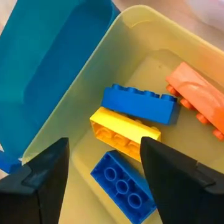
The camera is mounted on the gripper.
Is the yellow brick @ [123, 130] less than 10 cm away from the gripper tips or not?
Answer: yep
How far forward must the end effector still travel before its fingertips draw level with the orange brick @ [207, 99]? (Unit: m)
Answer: The fingertips would draw level with the orange brick @ [207, 99] after a forward move of 0.042 m.
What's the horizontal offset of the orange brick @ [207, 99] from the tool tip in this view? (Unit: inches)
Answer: To line the gripper up with the orange brick @ [207, 99], it needs to move 2.9 in to the right.
